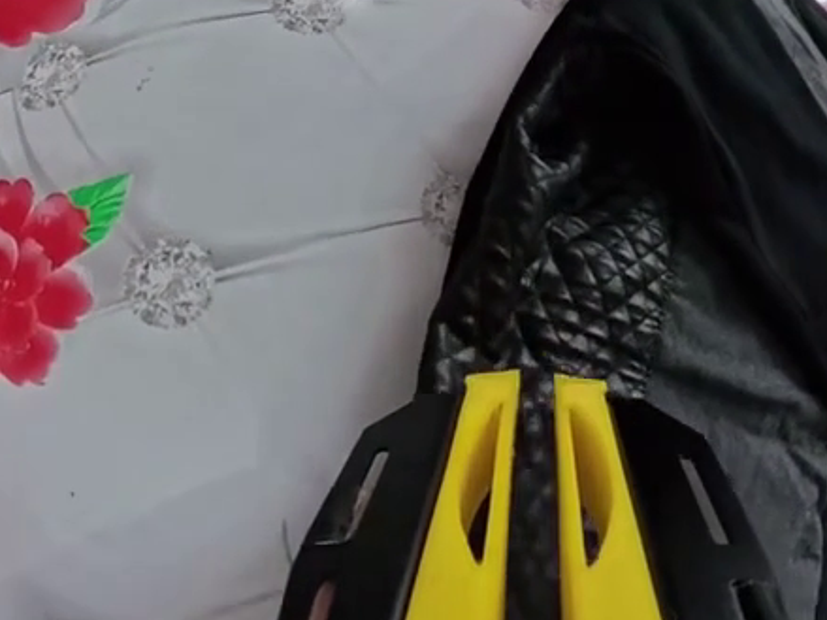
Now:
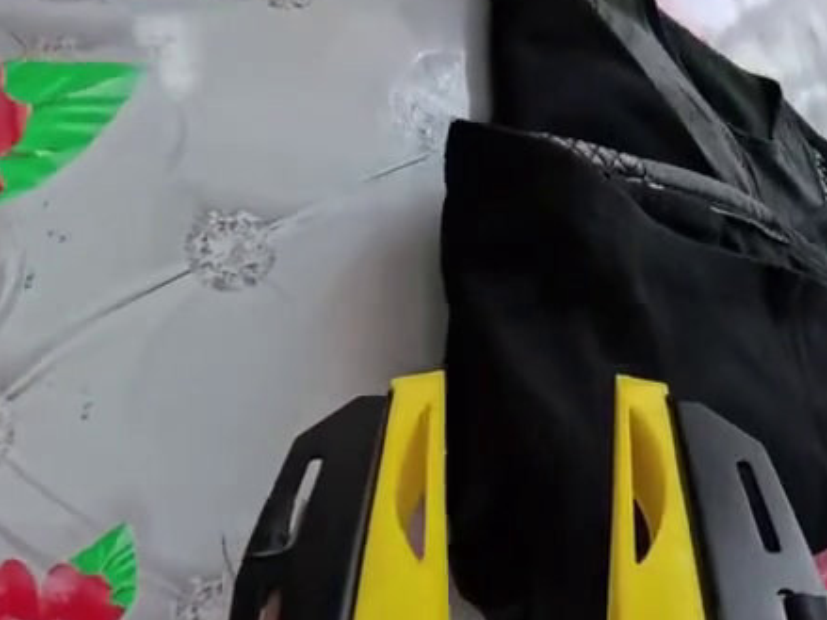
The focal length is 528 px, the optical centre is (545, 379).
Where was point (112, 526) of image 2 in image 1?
[116, 173]
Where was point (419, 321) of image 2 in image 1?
[460, 103]
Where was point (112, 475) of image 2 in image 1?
[137, 134]
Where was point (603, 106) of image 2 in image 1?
[699, 2]
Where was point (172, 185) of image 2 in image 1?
out of view
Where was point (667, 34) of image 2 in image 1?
out of view
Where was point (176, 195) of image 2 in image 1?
out of view
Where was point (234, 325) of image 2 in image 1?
[291, 55]
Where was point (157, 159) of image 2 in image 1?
out of view
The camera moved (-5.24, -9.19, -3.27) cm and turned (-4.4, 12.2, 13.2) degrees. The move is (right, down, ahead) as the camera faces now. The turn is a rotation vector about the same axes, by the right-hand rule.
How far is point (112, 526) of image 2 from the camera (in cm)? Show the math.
Match in image 1: (116, 173)
Lens distortion: too large to triangulate
Depth ≈ 13.6 cm
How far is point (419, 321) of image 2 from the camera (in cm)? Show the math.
Match in image 1: (460, 103)
Lens distortion: too large to triangulate
Depth ≈ 21.5 cm
